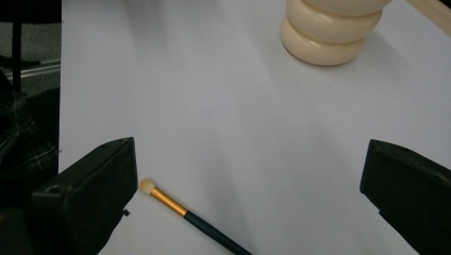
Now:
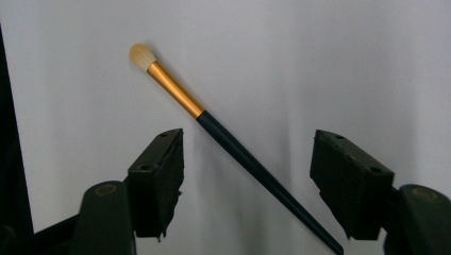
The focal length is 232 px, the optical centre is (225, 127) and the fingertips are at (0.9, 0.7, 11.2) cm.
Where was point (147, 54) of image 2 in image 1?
[149, 184]
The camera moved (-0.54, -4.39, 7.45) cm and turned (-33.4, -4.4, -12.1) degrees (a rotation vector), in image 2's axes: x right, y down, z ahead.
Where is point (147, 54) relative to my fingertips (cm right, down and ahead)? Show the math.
In image 1: (149, 184)
Lens distortion: small, but the parallax is too slight for a reliable depth
Depth: about 11.8 cm
Right of the camera = (x - centre x) * depth / focal length = (147 - 225) * 11.8 / 232 = -4.0 cm
Down from the camera = (y - centre y) * depth / focal length = (54 - 127) * 11.8 / 232 = -3.7 cm
Offset = (right, down, depth) - fingertips = (-4.0, -3.7, 11.8) - (0.9, 0.7, 11.2) = (-4.9, -4.4, 0.6) cm
Between the fingers? no
